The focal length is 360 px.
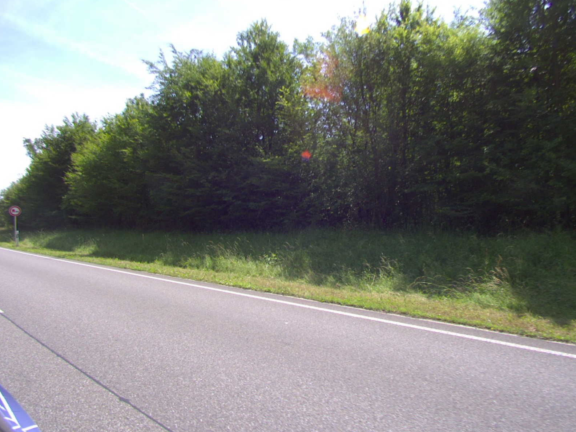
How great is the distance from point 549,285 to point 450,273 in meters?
2.18

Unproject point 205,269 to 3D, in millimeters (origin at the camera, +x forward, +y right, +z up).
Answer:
(12800, -2909, -1834)

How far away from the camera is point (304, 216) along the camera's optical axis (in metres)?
16.8

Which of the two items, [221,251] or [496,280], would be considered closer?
[496,280]

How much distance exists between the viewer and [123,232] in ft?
83.5

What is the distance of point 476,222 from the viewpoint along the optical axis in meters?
11.8

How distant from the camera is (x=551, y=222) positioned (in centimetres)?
1052

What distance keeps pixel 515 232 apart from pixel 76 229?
33.7 meters

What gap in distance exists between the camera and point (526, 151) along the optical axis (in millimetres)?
9922

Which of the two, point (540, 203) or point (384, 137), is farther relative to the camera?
point (384, 137)

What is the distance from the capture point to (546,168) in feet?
30.8

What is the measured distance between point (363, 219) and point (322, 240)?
4.78 m

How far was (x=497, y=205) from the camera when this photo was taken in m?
10.7

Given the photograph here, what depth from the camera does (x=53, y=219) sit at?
37729 millimetres

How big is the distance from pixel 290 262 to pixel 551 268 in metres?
7.08

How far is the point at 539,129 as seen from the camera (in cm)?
1024

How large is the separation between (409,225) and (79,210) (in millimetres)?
28844

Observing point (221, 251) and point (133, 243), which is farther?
point (133, 243)

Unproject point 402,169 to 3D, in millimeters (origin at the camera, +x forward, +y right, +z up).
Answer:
(14414, 4543, 1806)

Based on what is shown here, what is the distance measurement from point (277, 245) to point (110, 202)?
18.5 metres

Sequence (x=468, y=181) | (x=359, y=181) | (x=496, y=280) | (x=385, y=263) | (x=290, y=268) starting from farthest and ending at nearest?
(x=359, y=181) → (x=468, y=181) → (x=290, y=268) → (x=385, y=263) → (x=496, y=280)

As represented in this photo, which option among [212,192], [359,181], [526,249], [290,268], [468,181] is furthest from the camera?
[212,192]

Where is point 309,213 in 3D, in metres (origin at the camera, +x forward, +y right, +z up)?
(16.29, 0.98, 0.10)
